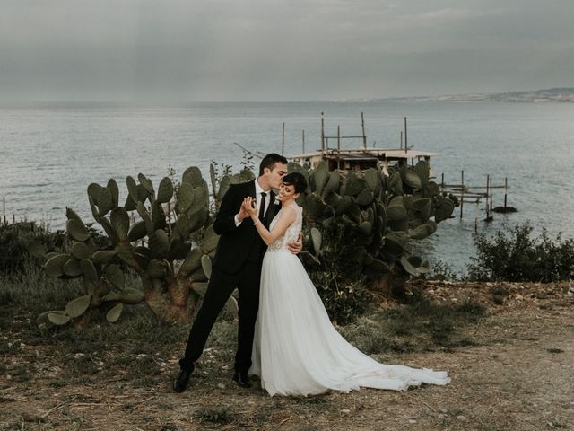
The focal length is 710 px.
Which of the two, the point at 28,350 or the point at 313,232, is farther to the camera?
the point at 313,232

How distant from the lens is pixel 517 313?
29.5 feet

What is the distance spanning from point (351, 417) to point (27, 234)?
1117 cm

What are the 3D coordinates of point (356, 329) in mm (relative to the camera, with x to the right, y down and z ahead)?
(787, 1295, 8047)

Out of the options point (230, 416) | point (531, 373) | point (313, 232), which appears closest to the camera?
point (230, 416)

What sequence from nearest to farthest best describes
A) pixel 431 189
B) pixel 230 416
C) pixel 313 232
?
1. pixel 230 416
2. pixel 313 232
3. pixel 431 189

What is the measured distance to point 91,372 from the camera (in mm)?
6410

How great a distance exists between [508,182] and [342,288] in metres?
59.2

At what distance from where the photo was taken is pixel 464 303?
363 inches

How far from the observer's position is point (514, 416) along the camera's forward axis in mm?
5309

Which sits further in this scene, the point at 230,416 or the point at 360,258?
the point at 360,258

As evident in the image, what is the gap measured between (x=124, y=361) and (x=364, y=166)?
4290 centimetres

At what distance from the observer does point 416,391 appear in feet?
19.3

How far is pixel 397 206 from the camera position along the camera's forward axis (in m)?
9.47

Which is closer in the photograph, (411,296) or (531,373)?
(531,373)

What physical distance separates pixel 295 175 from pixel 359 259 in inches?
148

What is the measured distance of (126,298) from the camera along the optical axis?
8156mm

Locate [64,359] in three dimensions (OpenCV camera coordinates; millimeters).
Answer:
(-2114, 1366, 6738)

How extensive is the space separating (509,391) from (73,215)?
5276mm

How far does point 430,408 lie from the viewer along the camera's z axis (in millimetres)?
5484

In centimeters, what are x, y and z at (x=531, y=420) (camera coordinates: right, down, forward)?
(180, 151, 523)

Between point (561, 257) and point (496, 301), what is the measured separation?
3.99 m

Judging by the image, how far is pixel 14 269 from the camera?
12.9 metres
